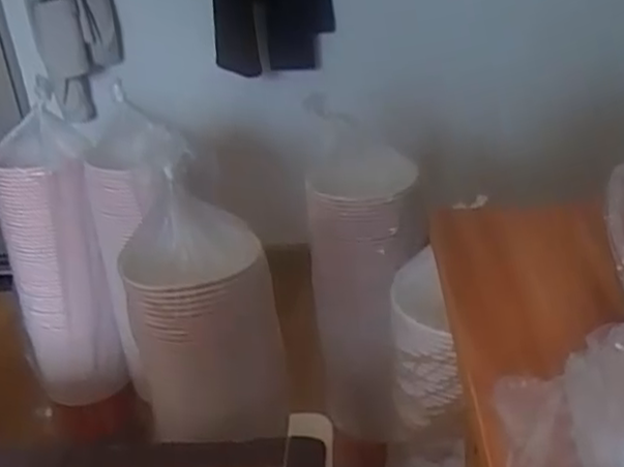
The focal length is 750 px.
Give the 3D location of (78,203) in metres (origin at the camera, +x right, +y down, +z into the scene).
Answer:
(-0.379, -0.049, 1.236)

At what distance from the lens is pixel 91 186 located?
1.22 metres

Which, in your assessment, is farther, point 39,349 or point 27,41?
point 27,41

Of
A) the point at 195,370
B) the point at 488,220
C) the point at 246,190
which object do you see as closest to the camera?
the point at 488,220

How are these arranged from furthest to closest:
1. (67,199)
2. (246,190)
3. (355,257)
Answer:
(246,190)
(67,199)
(355,257)

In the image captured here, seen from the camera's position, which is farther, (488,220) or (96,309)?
(96,309)

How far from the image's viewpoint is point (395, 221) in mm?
1038

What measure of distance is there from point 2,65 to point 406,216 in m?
1.17

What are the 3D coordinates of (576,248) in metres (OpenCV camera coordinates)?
(0.213, 0.012, 0.594)

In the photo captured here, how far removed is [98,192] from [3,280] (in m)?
0.92

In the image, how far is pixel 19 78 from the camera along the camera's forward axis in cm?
175.5

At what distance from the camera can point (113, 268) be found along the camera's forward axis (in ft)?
4.17

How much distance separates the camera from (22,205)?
125.4 cm

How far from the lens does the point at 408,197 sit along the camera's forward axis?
1010mm

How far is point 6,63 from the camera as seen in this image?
1744 millimetres

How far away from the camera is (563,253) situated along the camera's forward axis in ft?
1.98

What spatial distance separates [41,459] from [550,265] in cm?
61.7

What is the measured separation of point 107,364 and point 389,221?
60.4 cm

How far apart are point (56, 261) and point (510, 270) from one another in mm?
897

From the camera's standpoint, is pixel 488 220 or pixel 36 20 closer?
pixel 488 220

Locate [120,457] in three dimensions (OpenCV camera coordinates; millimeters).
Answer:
(-217, 254, 861)

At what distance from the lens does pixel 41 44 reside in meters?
1.66

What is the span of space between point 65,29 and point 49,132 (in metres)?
0.46
